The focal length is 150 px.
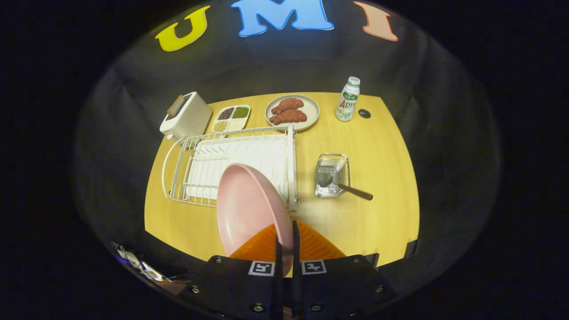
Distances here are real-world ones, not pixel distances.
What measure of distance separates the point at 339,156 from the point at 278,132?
0.816ft

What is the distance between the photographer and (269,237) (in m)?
0.106

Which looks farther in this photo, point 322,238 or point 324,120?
point 324,120

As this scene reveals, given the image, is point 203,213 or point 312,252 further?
point 203,213

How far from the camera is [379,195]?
0.362m

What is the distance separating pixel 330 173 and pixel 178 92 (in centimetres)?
87.1

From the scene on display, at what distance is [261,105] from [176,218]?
24.91 inches

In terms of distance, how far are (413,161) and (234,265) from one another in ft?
3.327

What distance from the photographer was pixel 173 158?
19.70 inches

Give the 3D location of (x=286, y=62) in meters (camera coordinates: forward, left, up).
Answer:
(0.451, 0.007, 0.482)

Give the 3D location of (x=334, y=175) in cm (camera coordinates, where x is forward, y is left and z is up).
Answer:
(38.0, -12.4, -2.9)

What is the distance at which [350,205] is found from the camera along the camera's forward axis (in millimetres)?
362

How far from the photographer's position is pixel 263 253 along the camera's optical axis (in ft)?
0.270

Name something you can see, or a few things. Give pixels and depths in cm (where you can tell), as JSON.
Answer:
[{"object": "white wire dish rack", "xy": [237, 150]}, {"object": "white toaster", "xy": [186, 116], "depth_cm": 40.8}, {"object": "pink plate", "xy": [246, 209], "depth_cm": 21.3}, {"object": "wooden table", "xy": [382, 178], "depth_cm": 38.4}, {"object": "small clear basket", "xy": [332, 174]}, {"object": "small white bottle", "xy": [348, 99], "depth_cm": 38.2}]

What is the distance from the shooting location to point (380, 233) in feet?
1.009

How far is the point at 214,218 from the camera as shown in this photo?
38.5 centimetres

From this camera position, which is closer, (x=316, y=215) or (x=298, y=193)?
(x=316, y=215)

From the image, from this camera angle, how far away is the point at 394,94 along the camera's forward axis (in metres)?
0.526
